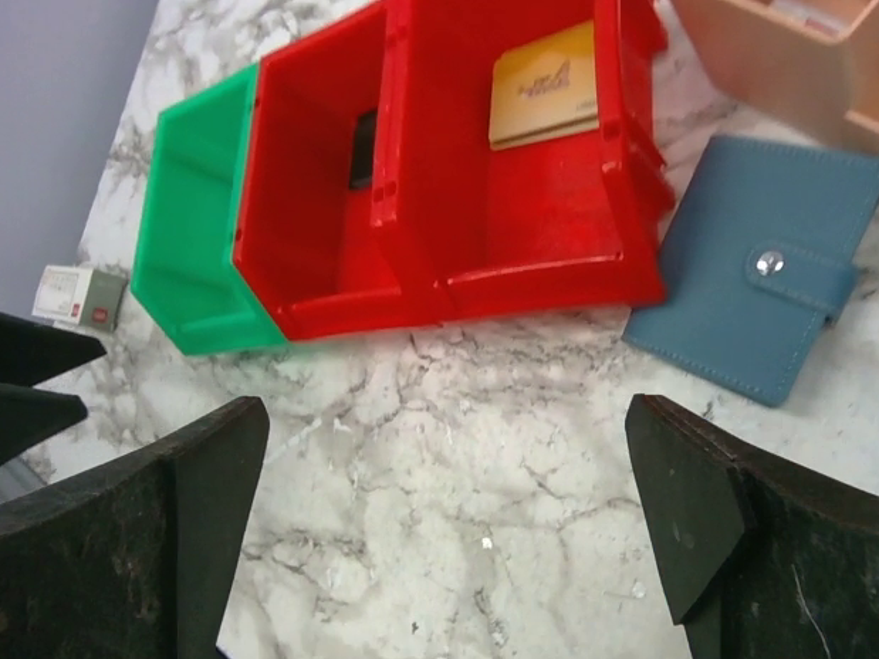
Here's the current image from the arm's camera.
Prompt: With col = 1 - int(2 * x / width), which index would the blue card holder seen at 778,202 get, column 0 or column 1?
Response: column 0

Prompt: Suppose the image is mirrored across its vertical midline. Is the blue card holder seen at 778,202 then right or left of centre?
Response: left

